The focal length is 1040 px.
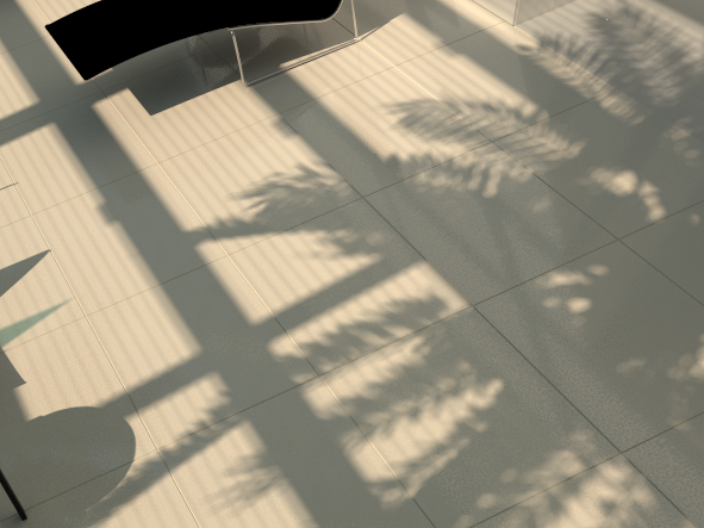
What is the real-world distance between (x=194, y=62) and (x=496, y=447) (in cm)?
413

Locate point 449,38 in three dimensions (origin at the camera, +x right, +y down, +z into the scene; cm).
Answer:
(61, -140, 715)

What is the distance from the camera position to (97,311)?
17.8 feet

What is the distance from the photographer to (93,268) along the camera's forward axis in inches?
226

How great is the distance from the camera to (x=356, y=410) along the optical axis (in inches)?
181

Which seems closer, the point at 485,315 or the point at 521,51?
the point at 485,315

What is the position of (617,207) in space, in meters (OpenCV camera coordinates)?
(1.33, -0.26, 5.50)

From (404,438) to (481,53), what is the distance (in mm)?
3265

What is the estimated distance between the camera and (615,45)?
6.76 m

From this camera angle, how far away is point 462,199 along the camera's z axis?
5.75m

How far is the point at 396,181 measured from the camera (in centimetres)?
597

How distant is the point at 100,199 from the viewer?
628 cm

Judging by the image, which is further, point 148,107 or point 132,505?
point 148,107

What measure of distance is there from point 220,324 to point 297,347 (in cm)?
45

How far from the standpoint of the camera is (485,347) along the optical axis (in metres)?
4.81

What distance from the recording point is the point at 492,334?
16.0ft

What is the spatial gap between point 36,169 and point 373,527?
3.70m

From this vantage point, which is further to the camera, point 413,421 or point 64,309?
point 64,309

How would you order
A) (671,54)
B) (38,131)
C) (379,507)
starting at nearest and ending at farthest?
1. (379,507)
2. (671,54)
3. (38,131)

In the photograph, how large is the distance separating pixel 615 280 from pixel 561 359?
58 cm

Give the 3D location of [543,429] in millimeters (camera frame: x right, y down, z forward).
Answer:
(806, 690, 4369)

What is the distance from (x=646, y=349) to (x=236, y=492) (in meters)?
1.90

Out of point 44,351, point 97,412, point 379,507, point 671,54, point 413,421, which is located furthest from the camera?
point 671,54
